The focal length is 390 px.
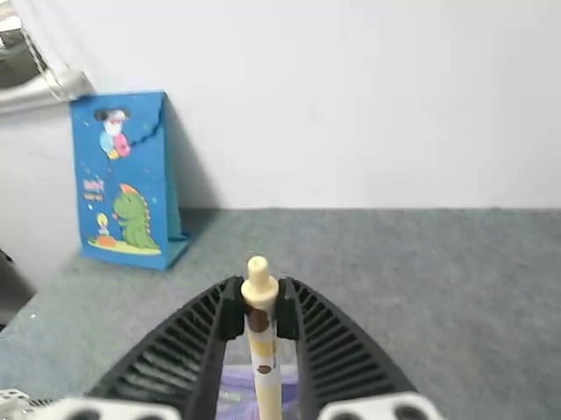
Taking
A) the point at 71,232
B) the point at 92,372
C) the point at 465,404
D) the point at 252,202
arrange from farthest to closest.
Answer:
1. the point at 71,232
2. the point at 252,202
3. the point at 92,372
4. the point at 465,404

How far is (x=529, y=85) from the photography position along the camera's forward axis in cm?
40.9

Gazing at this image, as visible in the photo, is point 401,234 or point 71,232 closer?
point 401,234

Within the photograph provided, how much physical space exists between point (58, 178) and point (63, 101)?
231mm

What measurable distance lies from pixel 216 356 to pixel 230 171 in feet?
1.842

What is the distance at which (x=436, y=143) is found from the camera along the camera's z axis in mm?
485

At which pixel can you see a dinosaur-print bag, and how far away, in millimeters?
(127,180), 629 millimeters

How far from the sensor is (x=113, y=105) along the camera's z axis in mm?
619

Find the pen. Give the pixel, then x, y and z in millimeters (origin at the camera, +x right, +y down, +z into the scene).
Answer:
[259,337], at (-10, 41, 129)

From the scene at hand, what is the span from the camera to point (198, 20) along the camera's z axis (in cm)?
49.4

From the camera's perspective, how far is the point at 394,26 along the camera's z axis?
41.9 centimetres

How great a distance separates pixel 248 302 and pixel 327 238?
449mm

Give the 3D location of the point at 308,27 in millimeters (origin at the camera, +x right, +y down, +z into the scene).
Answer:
(23, -208, 451)

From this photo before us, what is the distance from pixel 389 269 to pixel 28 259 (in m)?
1.187

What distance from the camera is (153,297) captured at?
584 millimetres

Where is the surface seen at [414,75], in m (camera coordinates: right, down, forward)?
(0.140, -0.151, 0.444)

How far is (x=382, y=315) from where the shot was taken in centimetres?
44.3

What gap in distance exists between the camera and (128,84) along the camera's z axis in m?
0.602
